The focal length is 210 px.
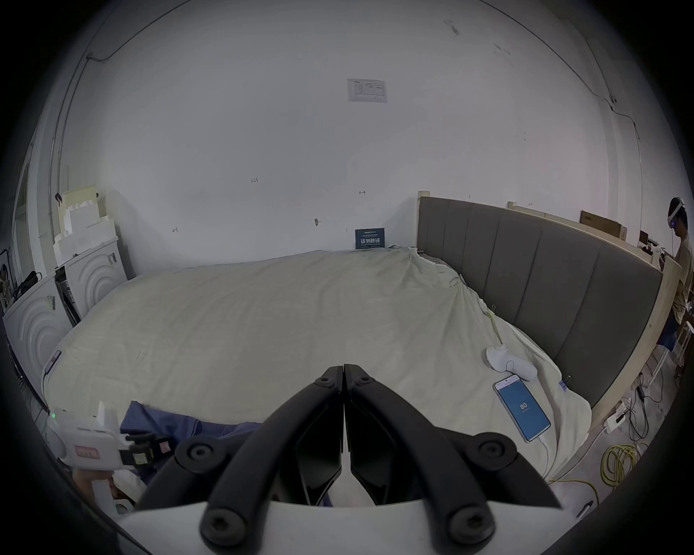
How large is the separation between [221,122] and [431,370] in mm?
1513

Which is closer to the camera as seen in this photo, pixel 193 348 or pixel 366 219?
pixel 193 348

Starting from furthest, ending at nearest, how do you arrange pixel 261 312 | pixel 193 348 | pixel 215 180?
pixel 215 180
pixel 261 312
pixel 193 348

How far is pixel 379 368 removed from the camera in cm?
40.1

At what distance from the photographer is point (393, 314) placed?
0.565 m

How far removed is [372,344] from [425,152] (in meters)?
1.158

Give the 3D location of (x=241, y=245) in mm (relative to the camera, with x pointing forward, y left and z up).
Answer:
(1148, 651, 202)

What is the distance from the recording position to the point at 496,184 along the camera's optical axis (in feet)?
3.752

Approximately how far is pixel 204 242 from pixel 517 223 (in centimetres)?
153.9

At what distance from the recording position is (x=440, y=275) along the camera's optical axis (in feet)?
2.374

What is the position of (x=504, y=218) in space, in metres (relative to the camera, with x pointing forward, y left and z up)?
(0.458, -0.447, 0.171)

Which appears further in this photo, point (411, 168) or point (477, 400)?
point (411, 168)

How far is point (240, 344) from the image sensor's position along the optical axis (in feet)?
1.555

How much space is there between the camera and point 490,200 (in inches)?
46.81

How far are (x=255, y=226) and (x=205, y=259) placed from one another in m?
0.438

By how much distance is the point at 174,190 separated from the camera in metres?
0.943

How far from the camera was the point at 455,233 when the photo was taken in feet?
2.389

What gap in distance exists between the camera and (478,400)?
29.4 cm

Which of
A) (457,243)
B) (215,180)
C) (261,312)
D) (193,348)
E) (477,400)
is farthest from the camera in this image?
(215,180)

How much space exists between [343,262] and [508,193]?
1393 mm

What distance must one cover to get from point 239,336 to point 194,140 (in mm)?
1244

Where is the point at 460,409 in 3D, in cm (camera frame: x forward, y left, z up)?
(28.6, -20.5, -24.0)

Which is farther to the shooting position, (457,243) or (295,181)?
(295,181)
